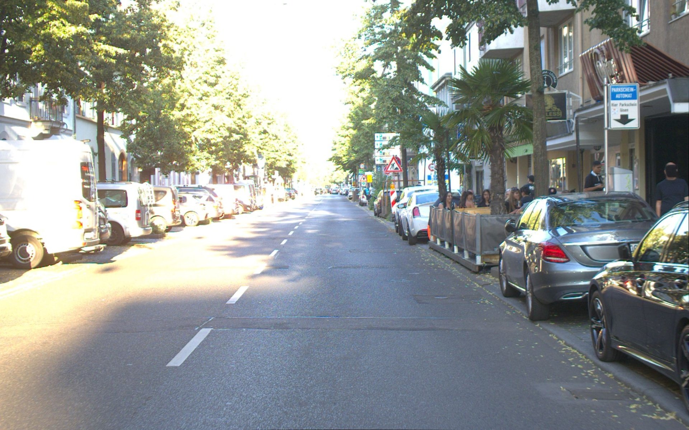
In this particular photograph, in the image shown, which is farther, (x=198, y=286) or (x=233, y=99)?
(x=233, y=99)

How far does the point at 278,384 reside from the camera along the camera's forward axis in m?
9.86

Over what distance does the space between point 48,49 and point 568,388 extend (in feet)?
68.3

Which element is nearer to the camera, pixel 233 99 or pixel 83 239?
pixel 83 239

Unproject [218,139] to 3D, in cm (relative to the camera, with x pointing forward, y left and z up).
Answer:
(7870, 794, 456)

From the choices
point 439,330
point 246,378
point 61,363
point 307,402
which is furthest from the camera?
point 439,330

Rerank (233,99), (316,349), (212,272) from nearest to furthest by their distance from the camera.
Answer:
(316,349) → (212,272) → (233,99)

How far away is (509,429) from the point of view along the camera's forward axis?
26.8 ft

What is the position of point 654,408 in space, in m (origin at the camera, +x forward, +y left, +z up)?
(9.04, -2.30, -1.45)

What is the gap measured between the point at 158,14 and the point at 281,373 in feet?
107

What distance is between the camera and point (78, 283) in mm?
21437

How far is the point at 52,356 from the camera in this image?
38.3 ft

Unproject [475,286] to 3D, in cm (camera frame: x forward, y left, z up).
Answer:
(1973, -213, -121)

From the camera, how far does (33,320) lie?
15.5 meters

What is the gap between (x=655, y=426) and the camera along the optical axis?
837cm

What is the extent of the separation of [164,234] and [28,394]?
3188 centimetres

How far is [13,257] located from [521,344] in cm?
1238

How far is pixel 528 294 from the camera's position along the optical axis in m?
17.1

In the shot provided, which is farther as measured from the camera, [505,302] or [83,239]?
[83,239]

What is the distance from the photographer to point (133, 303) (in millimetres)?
17376

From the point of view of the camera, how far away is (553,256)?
13.7 m

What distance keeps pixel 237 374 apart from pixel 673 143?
20.2 m

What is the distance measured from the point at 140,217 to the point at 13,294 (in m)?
16.2
